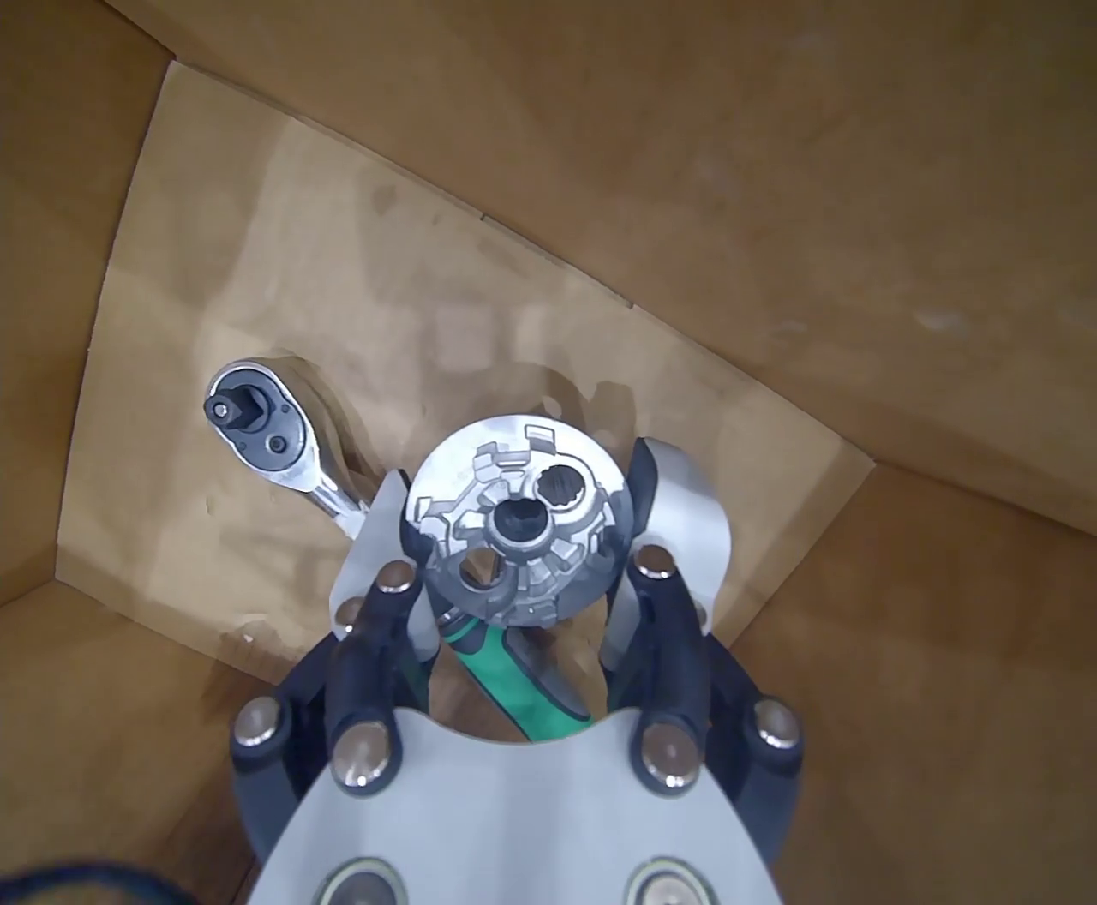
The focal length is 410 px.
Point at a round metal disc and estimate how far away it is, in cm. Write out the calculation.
Position in the image: (550, 454)
Endpoints: (488, 418), (557, 622)
Span in pixels = sqrt((557 - 488)**2 + (622 - 418)**2) = 215 px
Physical span ~ 5.5 cm
Distance = focal length * physical span / span in pixels = 410 * 5.5 / 215 = 10.5 cm
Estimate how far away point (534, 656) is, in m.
0.168
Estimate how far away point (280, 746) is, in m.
0.065
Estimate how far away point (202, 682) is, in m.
0.176
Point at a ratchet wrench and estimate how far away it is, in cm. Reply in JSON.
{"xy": [255, 422], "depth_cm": 13.1}
